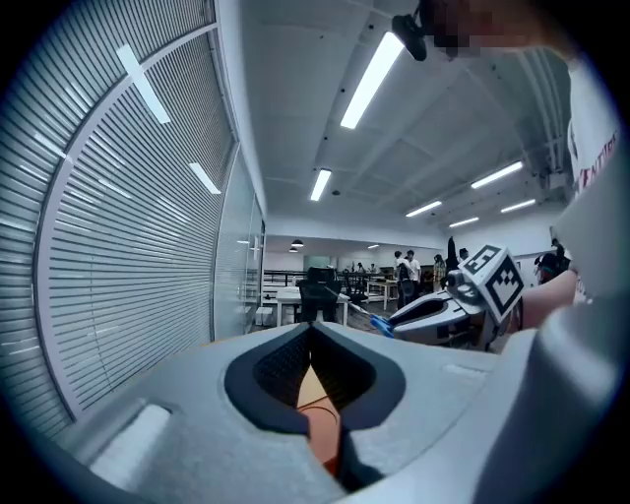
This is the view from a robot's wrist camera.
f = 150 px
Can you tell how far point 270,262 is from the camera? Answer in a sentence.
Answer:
Measured from the camera, point 270,262 is 4.86 meters away.
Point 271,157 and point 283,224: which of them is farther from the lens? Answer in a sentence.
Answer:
Of the pair point 271,157 and point 283,224, the one farther out is point 283,224.
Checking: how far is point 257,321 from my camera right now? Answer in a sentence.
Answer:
The camera is separated from point 257,321 by 2.58 meters.
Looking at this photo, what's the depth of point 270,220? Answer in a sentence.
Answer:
The distance from the camera to point 270,220 is 4.43 meters.
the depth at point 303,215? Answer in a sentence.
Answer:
Relative to the camera, point 303,215 sits at a depth of 4.62 meters.
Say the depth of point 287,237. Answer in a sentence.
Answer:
Point 287,237 has a depth from the camera of 4.65 meters.
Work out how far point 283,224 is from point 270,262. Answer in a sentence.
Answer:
The Euclidean distance from point 283,224 to point 270,262 measures 1.35 meters.
